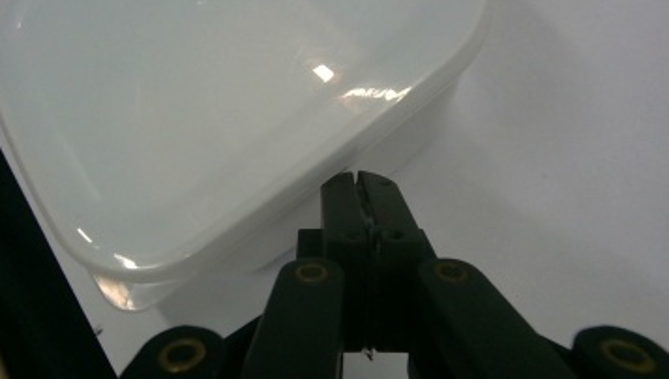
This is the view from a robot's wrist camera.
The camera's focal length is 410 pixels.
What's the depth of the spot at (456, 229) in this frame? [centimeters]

14.5cm

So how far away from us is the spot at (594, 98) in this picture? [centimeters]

14.7cm

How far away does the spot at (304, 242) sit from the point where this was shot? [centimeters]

9.0cm

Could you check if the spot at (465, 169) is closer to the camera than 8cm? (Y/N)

N

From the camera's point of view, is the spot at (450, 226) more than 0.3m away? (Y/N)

N

